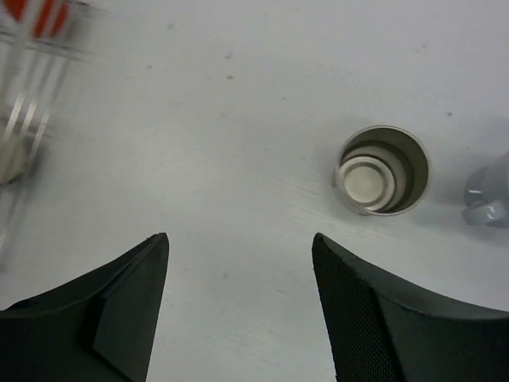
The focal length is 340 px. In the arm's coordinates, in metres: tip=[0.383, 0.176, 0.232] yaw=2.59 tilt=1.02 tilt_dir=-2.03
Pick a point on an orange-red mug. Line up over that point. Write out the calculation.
Orange-red mug: pixel (14, 2)
Where the gripper would land: (272, 234)
Gap right in the picture ~ -0.276 m
Gap up in the picture ~ 0.254 m
Picture right, in the arm's axes = (cos(yaw), sin(yaw)) = (cos(2.59), sin(2.59)) = (-0.852, 0.524)
Picture up, in the arm's axes = (-sin(yaw), cos(yaw)) = (-0.524, -0.852)
Move = gap right * picture right + gap up * picture up = -0.276 * (-0.852, 0.524) + 0.254 * (-0.524, -0.852) = (0.102, -0.361) m
Goal = tip + move = (0.383, 0.176) + (0.102, -0.361) = (0.485, -0.185) m
Length of the move = sqrt(0.102**2 + (-0.361)**2) = 0.375 m
Lined up before moving (within 0.02 m)? 0.375 >= 0.02, so no
